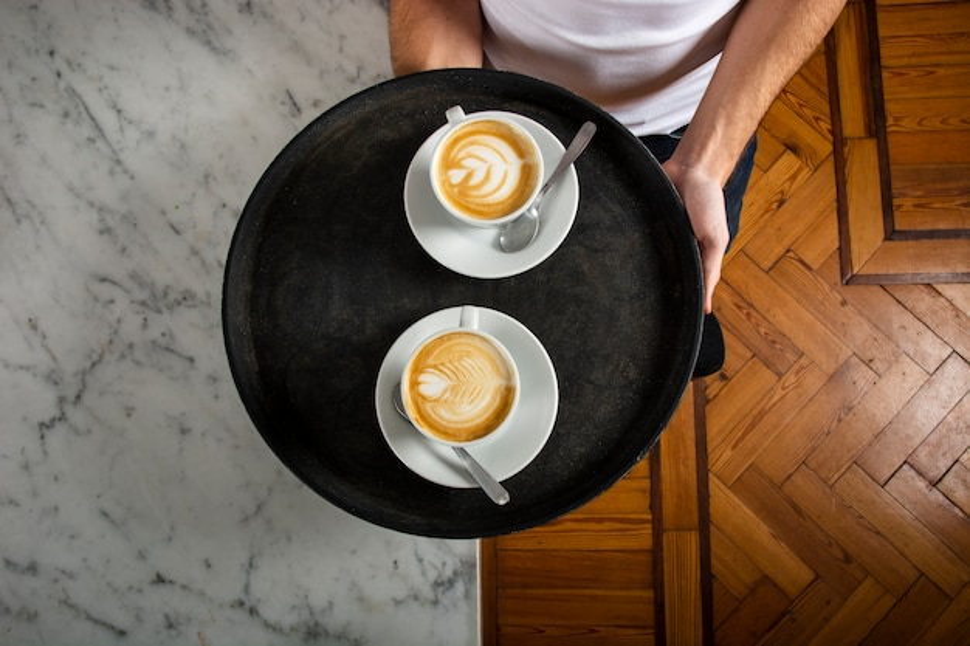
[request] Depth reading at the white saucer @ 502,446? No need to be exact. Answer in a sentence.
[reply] It's about 816mm away.
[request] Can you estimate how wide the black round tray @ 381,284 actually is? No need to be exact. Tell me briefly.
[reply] Something like 402mm.
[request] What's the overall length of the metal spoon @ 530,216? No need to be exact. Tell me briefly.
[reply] 130mm.
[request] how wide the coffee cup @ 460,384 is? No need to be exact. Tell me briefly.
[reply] About 94mm across.
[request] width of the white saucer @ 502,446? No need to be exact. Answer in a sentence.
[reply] That'd be about 148mm.
